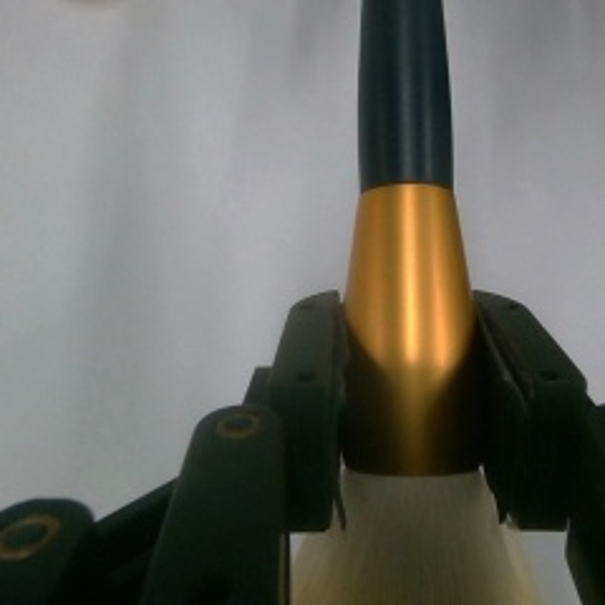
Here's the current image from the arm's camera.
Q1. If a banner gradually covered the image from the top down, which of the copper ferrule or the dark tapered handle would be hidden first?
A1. The dark tapered handle

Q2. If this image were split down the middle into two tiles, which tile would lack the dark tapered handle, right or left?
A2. Left

